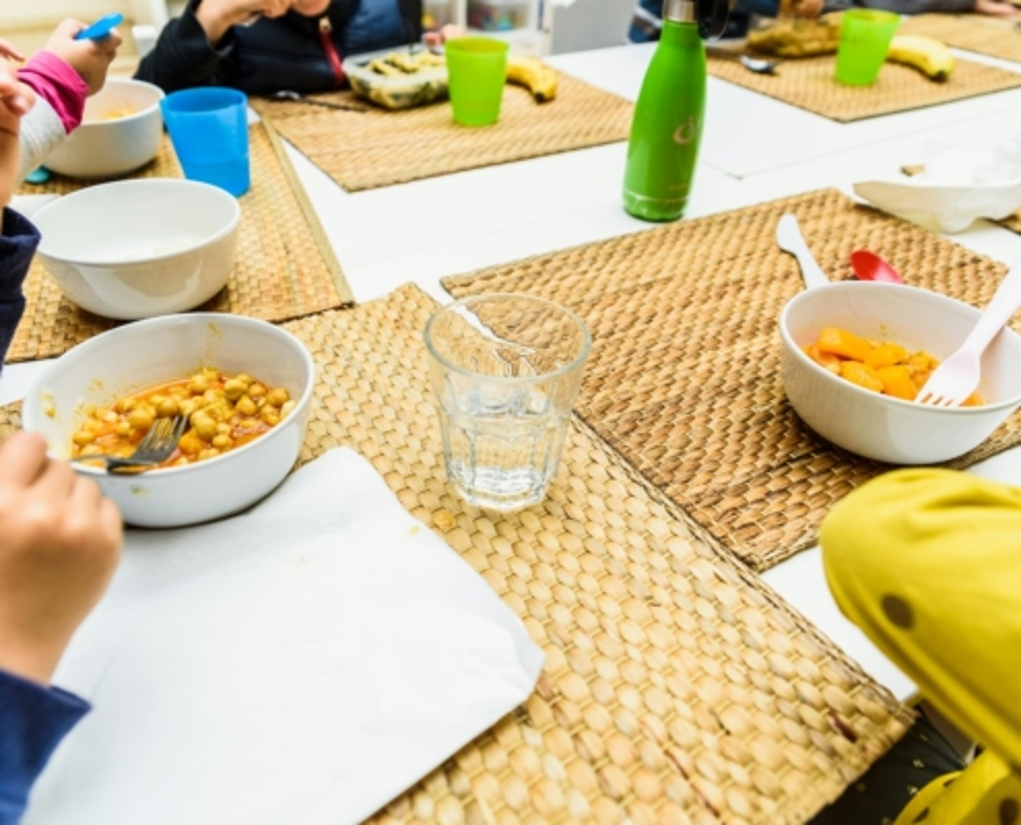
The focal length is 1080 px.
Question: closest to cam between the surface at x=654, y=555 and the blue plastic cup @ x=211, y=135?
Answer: the surface at x=654, y=555

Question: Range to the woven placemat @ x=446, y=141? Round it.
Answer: 40 inches

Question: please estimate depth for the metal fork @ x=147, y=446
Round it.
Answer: 22 inches

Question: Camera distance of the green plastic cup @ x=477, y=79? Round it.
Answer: 40 inches

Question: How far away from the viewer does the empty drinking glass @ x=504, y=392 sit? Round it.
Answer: 23 inches

